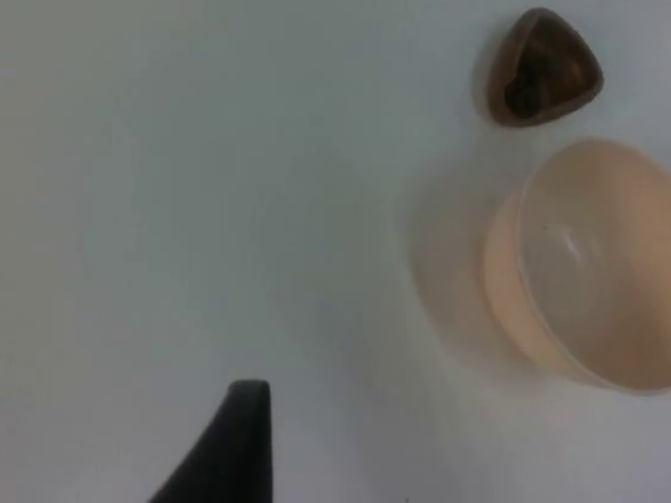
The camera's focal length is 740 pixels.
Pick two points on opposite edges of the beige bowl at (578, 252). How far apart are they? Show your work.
True span: about 13.2 cm
Edge pixels: (577, 142), (577, 380)
Span in the image = 380 - 142 = 238 px
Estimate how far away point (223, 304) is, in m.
0.387
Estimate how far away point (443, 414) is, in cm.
41.5
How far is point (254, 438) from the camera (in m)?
0.096
